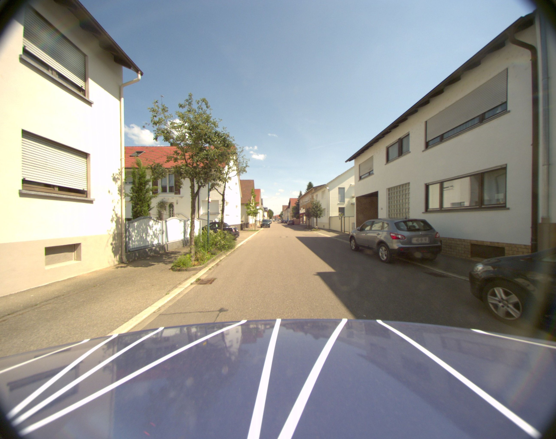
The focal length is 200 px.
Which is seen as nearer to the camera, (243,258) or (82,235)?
(82,235)

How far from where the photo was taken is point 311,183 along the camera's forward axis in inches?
2308

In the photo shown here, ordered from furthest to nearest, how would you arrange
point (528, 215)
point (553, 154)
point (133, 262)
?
point (133, 262)
point (528, 215)
point (553, 154)

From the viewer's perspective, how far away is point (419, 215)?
9033 millimetres

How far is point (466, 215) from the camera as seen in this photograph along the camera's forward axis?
6.82m

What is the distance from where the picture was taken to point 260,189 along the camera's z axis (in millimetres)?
52689

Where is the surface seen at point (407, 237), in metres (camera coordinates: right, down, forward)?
(4.11, 0.51, 6.24)

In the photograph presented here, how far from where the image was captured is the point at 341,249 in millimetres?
10595

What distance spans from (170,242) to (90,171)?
15.4 ft

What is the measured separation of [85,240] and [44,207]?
1275mm

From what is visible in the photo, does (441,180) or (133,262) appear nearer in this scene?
(133,262)

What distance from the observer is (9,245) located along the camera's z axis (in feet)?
12.5

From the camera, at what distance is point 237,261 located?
8097 millimetres

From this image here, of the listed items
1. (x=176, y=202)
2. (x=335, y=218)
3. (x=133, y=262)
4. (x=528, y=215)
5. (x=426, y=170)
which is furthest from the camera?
(x=335, y=218)

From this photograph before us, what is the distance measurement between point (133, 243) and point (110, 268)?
1.22 m

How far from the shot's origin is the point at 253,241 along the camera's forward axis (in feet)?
49.4

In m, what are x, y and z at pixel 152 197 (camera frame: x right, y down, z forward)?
(-5.83, -1.11, 9.01)

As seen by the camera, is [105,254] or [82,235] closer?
[82,235]

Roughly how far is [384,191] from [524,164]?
6.81 m

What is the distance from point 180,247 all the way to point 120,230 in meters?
4.11

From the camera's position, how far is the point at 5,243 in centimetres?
374

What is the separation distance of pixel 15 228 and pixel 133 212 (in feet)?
16.5

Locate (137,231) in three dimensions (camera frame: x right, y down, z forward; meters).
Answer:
(-5.36, 0.38, 7.39)
